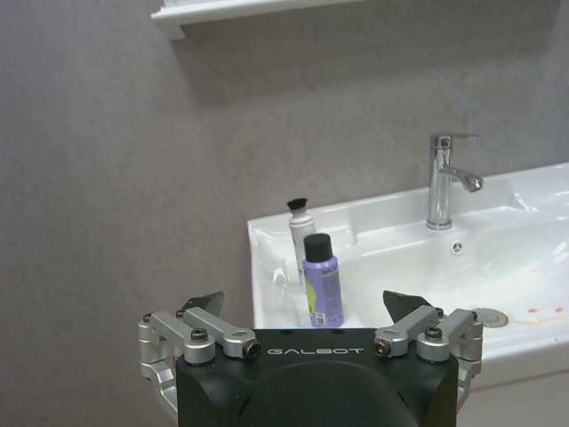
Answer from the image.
Prompt: What depth does the camera see pixel [341, 139] at (cm)? Digits only.
Response: 72.8

Prompt: So is pixel [34, 210] further from the camera than 100 cm, would you say? (Y/N)
Response: N

Prompt: Is it pixel [98, 280] or pixel [130, 60] that's farther from the camera?
Response: pixel [98, 280]

Prompt: How far away does pixel [188, 104] sit from the point where this was shot (cm)? Digits only.
Response: 67.4

